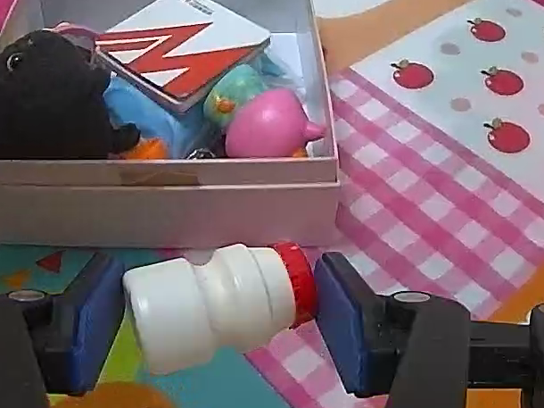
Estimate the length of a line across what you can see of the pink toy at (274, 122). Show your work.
Real span ≈ 4.5 cm
Endpoints: (230, 122), (312, 122)
Span in the image = 312 - 230 = 82 px
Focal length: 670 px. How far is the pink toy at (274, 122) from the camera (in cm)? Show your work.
Distance = focal length × real span / span in the image = 670 × 4.5 / 82 = 36.8 cm
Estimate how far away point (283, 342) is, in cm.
30.8
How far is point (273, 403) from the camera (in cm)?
28.1
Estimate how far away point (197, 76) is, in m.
0.380
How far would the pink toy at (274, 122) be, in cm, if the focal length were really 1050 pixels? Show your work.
Distance = focal length × real span / span in the image = 1050 × 4.5 / 82 = 57.6 cm
